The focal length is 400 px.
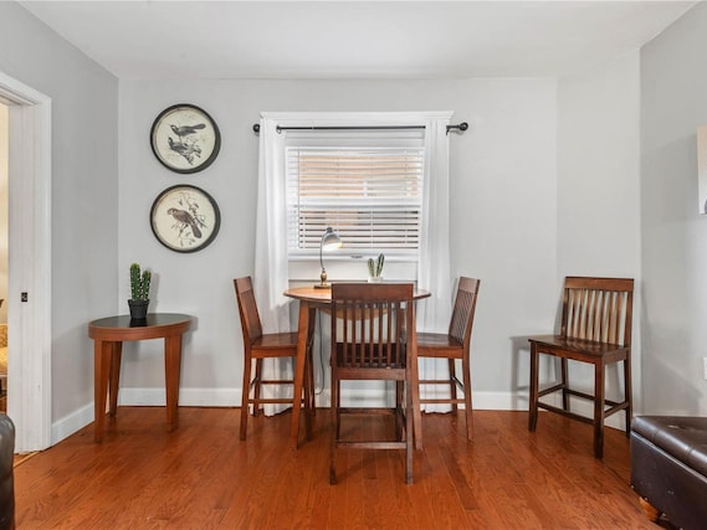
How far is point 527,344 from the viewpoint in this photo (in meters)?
2.93

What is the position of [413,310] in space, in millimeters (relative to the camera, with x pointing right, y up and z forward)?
(305, -236, 2044)

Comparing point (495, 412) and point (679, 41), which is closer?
point (679, 41)

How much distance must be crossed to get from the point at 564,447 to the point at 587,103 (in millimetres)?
2260

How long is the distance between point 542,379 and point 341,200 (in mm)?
1972

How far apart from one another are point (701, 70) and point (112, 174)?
145 inches

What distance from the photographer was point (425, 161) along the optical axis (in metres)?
2.84

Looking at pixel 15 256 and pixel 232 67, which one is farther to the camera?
pixel 232 67

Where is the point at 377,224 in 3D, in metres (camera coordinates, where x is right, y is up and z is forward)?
(0.17, 0.30, 2.95)

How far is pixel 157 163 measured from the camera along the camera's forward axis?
293cm

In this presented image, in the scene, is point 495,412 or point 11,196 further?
point 495,412

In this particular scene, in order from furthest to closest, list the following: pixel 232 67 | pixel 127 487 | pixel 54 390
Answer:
pixel 232 67 → pixel 54 390 → pixel 127 487

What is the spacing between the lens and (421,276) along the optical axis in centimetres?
286

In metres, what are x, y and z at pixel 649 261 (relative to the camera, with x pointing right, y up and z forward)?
(1.80, 0.02, 2.45)

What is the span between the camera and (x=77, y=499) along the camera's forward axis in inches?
71.2

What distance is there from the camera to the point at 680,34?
223 cm

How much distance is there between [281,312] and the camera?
9.29 feet

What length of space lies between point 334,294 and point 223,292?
4.47 ft

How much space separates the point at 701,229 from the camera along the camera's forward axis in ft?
6.93

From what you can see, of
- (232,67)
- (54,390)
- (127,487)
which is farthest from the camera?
(232,67)

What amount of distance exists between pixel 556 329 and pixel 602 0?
6.68 ft

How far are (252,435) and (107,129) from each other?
235cm

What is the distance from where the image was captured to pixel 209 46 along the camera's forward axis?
8.13ft
